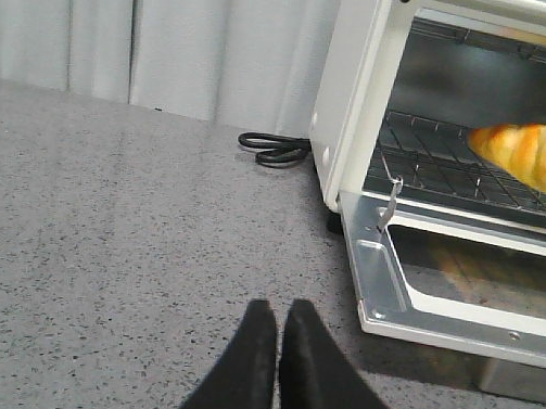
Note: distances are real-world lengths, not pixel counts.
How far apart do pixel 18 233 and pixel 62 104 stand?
0.297 meters

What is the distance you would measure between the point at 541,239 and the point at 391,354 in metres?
0.183

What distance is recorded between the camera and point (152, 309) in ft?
0.980

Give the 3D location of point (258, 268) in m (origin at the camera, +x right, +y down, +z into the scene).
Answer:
(-0.009, 0.043, 0.363)

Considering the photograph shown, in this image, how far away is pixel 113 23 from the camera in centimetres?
61.3

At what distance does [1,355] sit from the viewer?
24.7 centimetres

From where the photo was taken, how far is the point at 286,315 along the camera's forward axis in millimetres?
103

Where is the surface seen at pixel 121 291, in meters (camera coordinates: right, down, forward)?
(-0.086, 0.049, 0.308)

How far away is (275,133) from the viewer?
68.2 cm

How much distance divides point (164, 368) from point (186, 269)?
0.091 m

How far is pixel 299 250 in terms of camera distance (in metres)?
0.399

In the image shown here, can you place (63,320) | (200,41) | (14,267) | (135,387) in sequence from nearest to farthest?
(135,387) → (63,320) → (14,267) → (200,41)

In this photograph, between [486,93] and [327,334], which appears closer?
[327,334]

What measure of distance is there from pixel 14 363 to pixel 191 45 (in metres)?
0.465

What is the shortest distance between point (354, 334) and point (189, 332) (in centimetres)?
9.7

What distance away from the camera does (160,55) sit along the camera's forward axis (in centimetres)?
63.2

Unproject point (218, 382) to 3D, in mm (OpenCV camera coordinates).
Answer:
(-8, 26, 80)

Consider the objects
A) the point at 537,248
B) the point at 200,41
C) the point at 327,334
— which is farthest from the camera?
the point at 200,41

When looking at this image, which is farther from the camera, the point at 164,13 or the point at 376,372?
the point at 164,13

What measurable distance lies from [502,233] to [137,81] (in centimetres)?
44.5

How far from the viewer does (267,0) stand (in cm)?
61.8

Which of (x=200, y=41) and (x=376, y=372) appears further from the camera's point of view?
(x=200, y=41)

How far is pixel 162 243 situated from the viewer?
36.5cm
